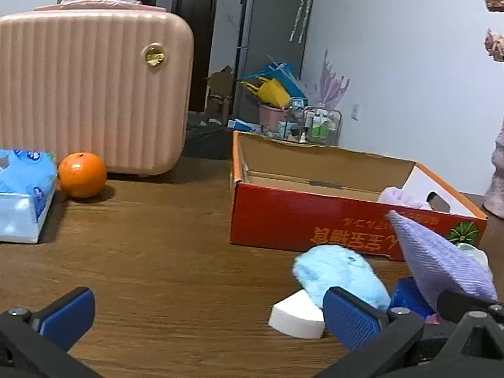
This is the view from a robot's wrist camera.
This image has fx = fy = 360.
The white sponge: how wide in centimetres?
Approximately 3.4cm
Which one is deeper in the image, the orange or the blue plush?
The orange
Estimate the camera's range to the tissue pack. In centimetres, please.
Approximately 30.3cm
